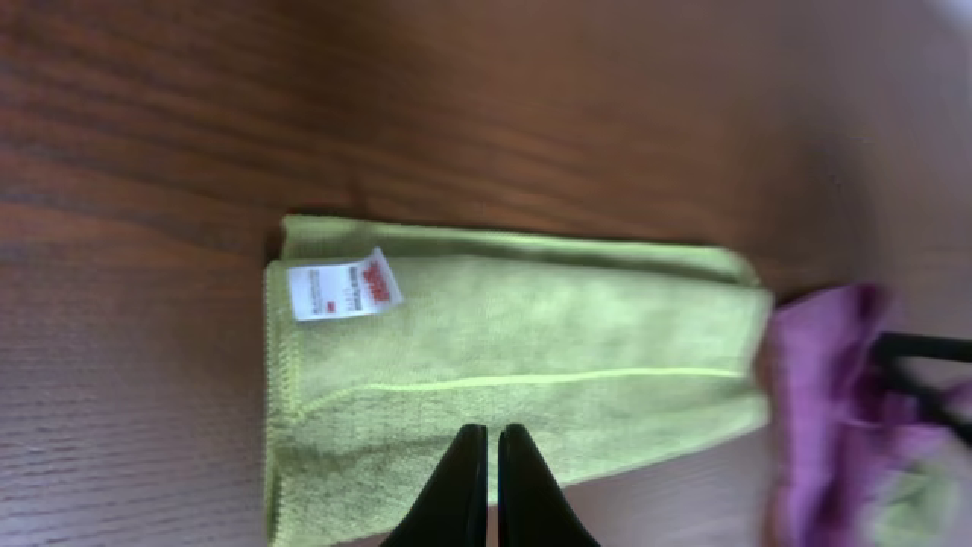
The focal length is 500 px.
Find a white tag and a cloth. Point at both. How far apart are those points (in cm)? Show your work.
White tag: at (339, 290), depth ~ 18.7 cm
Cloth: at (579, 339), depth ~ 25.3 cm
Gap in the image plane ~ 10.6 cm
Depth gap = 25.3 - 18.7 = 6.6 cm
Total distance = sqrt(gap in the image plane**2 + depth gap**2) = sqrt(10.6**2 + 6.6**2) = 12.5 cm
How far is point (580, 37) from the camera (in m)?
0.278
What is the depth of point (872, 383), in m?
0.412
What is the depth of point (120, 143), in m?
0.164
